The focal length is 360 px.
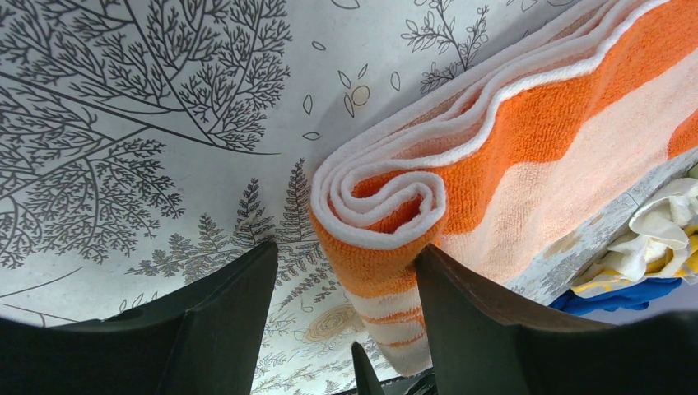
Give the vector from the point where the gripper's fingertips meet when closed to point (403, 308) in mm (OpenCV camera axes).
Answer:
(28, 32, 20)

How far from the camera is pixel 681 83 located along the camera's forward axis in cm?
20.1

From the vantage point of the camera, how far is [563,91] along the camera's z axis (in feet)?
0.45

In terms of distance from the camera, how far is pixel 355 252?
12.6 cm

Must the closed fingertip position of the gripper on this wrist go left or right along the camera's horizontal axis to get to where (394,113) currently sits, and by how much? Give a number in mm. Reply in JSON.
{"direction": "right", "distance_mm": 19}

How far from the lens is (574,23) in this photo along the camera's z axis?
0.461 ft

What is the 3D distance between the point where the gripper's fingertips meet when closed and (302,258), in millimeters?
28

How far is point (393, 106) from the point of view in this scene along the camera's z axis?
131 mm

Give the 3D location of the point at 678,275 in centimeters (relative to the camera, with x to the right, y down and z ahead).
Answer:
(48.7, 11.1, 52.0)

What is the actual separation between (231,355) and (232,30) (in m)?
0.09

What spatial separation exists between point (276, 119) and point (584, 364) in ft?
0.32

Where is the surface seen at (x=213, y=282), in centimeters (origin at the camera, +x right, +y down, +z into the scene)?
(-3.7, 2.2, 9.6)

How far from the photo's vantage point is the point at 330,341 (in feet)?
0.82

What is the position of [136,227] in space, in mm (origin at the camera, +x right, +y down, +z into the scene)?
(-68, 9, 111)

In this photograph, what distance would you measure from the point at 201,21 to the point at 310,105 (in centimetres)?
3.9

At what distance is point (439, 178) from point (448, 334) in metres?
0.05

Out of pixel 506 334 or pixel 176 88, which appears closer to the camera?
pixel 506 334

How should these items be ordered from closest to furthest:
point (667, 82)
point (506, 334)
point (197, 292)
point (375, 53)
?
1. point (506, 334)
2. point (197, 292)
3. point (375, 53)
4. point (667, 82)

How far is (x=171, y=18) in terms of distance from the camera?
80 millimetres

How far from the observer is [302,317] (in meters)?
0.20

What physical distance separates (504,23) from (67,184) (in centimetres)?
15.1

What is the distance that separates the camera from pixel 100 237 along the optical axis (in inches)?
4.21

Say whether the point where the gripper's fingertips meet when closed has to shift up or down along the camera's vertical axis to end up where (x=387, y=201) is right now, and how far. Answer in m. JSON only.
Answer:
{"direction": "up", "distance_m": 0.019}

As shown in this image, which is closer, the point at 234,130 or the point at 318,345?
the point at 234,130

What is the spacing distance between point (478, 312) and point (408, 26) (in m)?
0.09

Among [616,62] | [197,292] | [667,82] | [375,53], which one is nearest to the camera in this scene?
[197,292]

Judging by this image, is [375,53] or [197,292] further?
[375,53]
